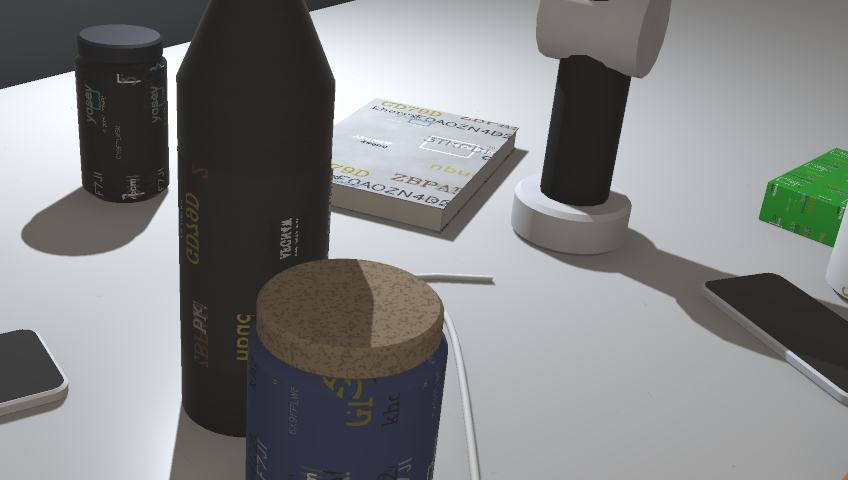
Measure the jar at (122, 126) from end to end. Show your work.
Actual size ≈ 13.5 cm
Edges: (119, 24), (125, 202)
Size in the image = √((125 − 119)² + (202 − 24)²) = 178 px
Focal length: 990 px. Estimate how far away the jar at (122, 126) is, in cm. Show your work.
Depth = focal length × actual size ÷ size in the image = 990 × 13.5 ÷ 178 = 75.1 cm
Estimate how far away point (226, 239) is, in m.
0.475
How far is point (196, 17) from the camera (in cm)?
118.7
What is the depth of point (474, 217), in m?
0.808
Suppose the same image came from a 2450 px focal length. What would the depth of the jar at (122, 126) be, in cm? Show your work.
Depth = focal length × actual size ÷ size in the image = 2450 × 13.5 ÷ 178 = 185.8 cm
